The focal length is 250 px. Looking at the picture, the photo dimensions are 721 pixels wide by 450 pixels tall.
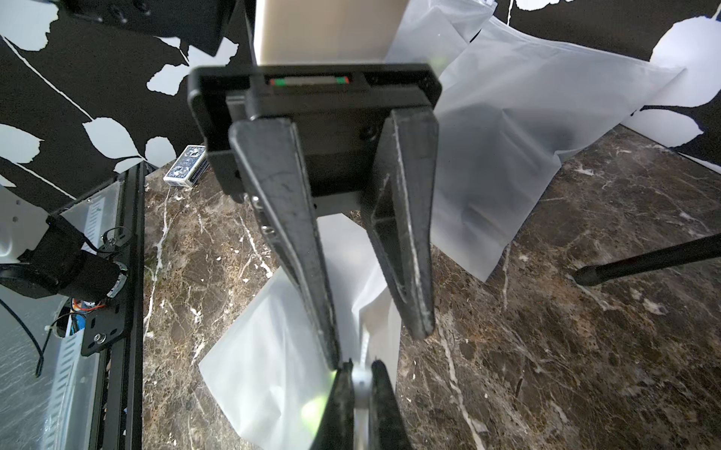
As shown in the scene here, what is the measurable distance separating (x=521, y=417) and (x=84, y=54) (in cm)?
80.0

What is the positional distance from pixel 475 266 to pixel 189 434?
35.9cm

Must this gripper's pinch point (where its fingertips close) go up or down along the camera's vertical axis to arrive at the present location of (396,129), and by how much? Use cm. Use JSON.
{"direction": "up", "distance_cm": 8.7}

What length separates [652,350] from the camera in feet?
0.732

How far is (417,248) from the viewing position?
88mm

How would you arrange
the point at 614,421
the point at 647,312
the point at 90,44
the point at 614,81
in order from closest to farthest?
the point at 614,421 < the point at 647,312 < the point at 614,81 < the point at 90,44

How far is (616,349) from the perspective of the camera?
0.229m

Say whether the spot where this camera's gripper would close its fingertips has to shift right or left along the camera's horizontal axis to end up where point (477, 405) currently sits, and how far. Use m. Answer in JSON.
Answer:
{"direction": "right", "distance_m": 0.112}

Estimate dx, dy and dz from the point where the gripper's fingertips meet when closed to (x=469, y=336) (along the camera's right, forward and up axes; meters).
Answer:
(0.117, 0.167, -0.052)

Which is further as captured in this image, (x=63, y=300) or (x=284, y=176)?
(x=63, y=300)

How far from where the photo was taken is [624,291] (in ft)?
0.815

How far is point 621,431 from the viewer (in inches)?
8.05

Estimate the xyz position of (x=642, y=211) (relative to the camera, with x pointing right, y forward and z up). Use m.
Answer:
(0.317, 0.279, 0.021)

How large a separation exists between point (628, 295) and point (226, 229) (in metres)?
0.517

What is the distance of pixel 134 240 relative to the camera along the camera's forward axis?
1.489 feet

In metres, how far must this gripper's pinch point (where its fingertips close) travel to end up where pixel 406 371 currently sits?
0.192

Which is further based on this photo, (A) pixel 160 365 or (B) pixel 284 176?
(A) pixel 160 365

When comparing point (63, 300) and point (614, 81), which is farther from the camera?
point (63, 300)

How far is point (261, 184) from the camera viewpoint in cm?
8.4

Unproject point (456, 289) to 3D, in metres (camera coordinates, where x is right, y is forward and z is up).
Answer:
(0.114, 0.288, -0.062)

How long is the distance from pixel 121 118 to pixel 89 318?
37.8 cm

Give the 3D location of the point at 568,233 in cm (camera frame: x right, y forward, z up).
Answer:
(24.1, 28.7, -0.2)

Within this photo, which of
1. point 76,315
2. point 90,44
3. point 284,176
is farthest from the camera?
point 90,44

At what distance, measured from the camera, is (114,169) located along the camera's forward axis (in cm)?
57.7

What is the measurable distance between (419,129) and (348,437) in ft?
0.321

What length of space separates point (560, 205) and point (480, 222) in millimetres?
119

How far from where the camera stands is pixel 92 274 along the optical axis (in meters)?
0.366
